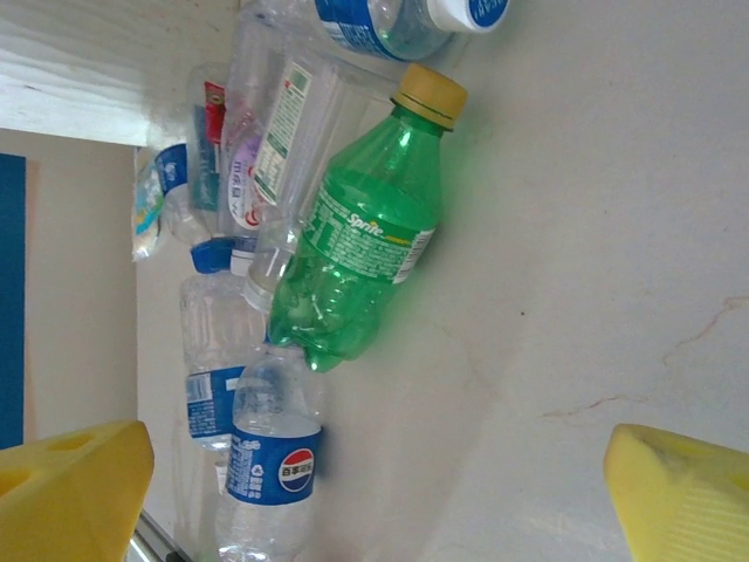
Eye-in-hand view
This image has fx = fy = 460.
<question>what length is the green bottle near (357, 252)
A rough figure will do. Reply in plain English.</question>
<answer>I'd put the green bottle near (357, 252) at 15 cm.</answer>
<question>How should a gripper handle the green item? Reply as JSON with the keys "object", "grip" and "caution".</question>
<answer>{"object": "green Sprite bottle", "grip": "close gently around the middle of the body", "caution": "the thin plastic can dent if squeezed hard"}</answer>
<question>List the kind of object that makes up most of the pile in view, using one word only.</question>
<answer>Bottles</answer>
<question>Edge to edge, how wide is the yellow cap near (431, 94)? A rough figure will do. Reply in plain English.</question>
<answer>2 cm or so.</answer>
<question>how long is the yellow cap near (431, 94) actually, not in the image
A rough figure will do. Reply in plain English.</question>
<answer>I'd put the yellow cap near (431, 94) at 3 cm.</answer>
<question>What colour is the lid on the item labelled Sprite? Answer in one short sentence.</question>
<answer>The lid is yellow.</answer>
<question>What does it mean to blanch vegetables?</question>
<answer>Boil briefly, then chill in cold water</answer>
